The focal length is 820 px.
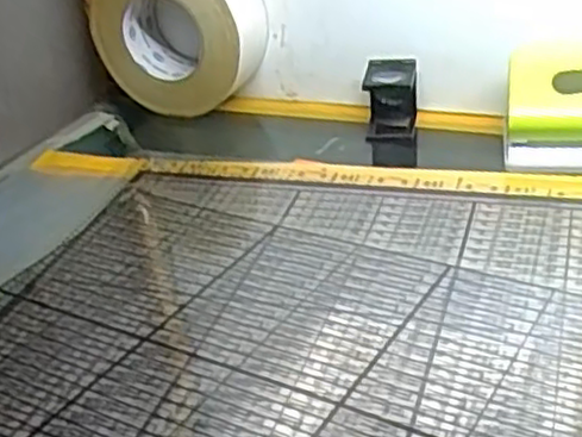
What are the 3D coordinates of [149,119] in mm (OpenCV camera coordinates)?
(-138, -96, 803)

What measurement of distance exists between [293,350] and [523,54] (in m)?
0.309

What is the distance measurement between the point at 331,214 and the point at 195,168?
5.32 inches

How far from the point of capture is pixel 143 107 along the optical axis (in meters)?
0.757

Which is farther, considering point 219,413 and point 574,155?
point 574,155

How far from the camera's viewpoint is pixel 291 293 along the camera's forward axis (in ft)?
1.572

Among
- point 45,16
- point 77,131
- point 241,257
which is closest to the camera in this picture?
point 241,257

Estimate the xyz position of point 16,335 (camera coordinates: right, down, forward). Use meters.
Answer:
(-0.158, 0.067, 0.468)

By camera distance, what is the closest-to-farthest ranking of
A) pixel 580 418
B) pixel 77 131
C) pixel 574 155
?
pixel 580 418 < pixel 574 155 < pixel 77 131

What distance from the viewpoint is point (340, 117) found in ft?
2.486

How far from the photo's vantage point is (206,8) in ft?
2.215

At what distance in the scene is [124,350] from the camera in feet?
1.455

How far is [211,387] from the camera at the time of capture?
407 millimetres

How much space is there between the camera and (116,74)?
0.752m

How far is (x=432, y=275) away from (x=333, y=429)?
0.140 metres

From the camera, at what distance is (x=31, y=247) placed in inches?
22.03

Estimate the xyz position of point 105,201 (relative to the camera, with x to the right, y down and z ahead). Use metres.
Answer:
(-0.137, -0.012, 0.605)

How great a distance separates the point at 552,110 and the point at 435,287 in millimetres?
189

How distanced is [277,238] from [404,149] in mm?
218

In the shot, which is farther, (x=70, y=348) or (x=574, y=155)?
(x=574, y=155)

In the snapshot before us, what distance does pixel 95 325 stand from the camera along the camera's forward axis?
46.9cm

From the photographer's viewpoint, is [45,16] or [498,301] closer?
[498,301]

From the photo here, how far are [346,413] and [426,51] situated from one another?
39.3cm
